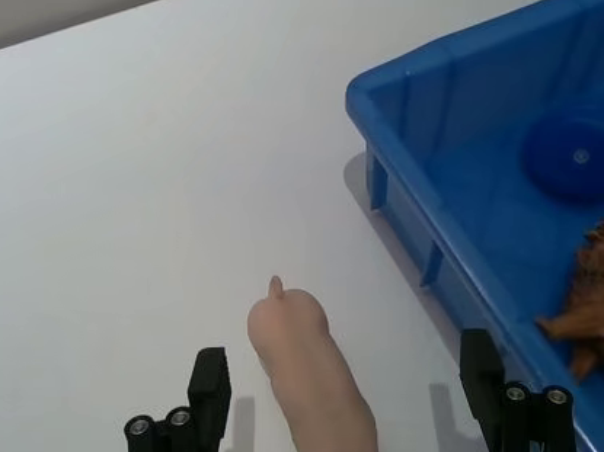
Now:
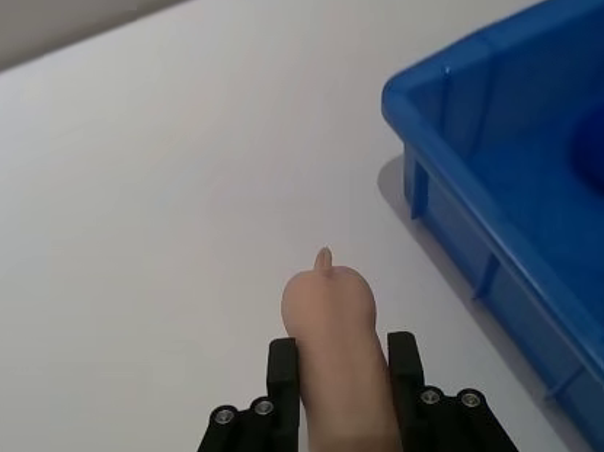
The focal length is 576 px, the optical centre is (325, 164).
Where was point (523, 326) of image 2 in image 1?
[461, 310]
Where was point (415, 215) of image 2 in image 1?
[375, 207]
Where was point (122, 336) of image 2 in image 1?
[96, 302]
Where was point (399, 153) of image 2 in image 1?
[363, 148]
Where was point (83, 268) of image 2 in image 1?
[63, 238]
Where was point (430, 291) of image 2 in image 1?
[383, 276]
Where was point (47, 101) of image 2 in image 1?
[37, 80]
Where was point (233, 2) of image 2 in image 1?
out of view
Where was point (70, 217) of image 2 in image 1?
[53, 190]
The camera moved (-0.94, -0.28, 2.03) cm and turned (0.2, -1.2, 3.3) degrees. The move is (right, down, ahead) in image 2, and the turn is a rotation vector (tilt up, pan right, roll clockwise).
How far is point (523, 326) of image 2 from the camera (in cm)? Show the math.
In image 1: (461, 310)
Lens distortion: small
Without the rotation = (461, 310) rotated by (-0.2, 1.2, -3.3) degrees = (482, 304)
Disparity in x = 482 - 523 = -41 px
Pixels from centre = 482 - 325 = 157 px
Depth = (focal length · move right - pixels from centre · move ahead) / disparity = (576 · (-0.94) - 157 · 2.03) / (-41) = (-541.44 - 318.71) / (-41) = -860.15 / (-41) = 21.0 cm
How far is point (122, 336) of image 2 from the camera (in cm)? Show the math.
In image 1: (96, 302)
Lens distortion: small
Without the rotation = (96, 302) rotated by (-0.2, 1.2, -3.3) degrees = (118, 316)
Disparity in y = 316 - 336 = -20 px
Pixels from centre = 316 - 164 = 152 px
Depth = (focal length · move down - pixels from centre · move ahead) / disparity = (576 · (-0.28) - 152 · 2.03) / (-20) = (-161.28 - 308.56) / (-20) = -469.84 / (-20) = 23.5 cm
